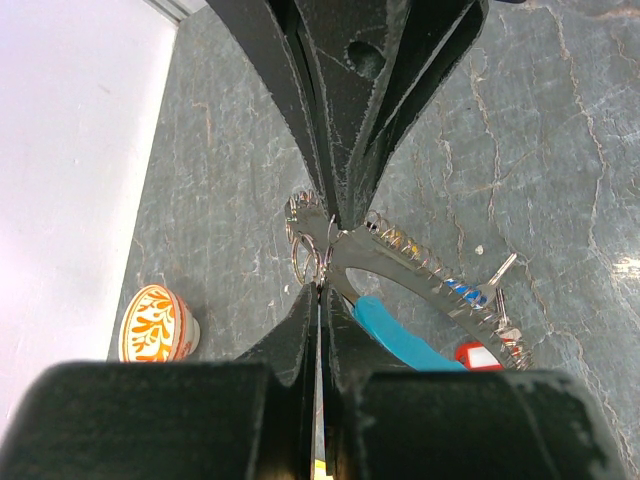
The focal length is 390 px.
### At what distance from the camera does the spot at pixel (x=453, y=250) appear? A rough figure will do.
33 centimetres

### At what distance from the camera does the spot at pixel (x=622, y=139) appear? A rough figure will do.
28 centimetres

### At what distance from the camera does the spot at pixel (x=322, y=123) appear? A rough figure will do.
10 centimetres

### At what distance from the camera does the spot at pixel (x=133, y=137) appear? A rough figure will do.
68 centimetres

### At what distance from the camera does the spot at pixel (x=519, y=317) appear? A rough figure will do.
29 centimetres

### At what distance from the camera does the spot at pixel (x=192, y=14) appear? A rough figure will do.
71 centimetres

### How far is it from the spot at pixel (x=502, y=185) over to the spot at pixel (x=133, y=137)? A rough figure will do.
62 centimetres

